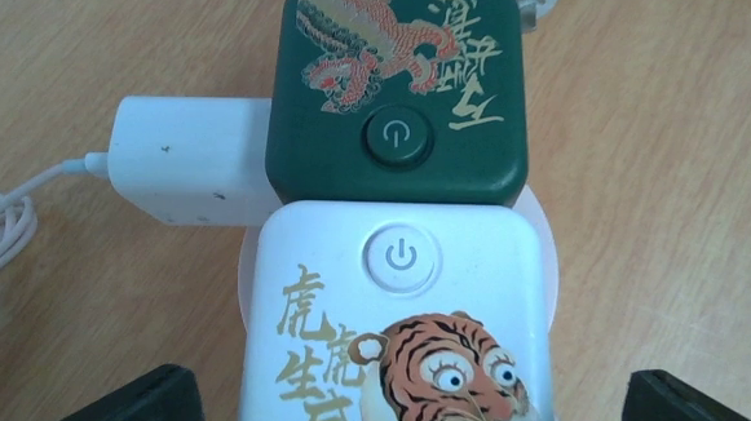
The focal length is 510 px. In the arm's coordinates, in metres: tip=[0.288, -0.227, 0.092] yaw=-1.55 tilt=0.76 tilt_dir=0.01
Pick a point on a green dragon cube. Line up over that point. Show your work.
Green dragon cube: pixel (401, 88)
Going straight down, the gripper lands at: (412, 396)
Error right in the picture ≈ -0.004 m
Error up in the picture ≈ 0.063 m
Picture right, in the arm's axes = (cos(yaw), sin(yaw)) = (cos(-1.55), sin(-1.55)) = (0.021, -1.000)
Picture up, in the arm's axes = (-sin(yaw), cos(yaw)) = (1.000, 0.021)
Move = error right × picture right + error up × picture up = -0.004 × (0.021, -1.000) + 0.063 × (1.000, 0.021) = (0.063, 0.005) m
Target = tip + move = (0.288, -0.227) + (0.063, 0.005) = (0.351, -0.222) m
Distance to move = √(0.063² + 0.005²) = 0.063 m
Lined up already (within 0.02 m)? 0.063 ≥ 0.02, so no
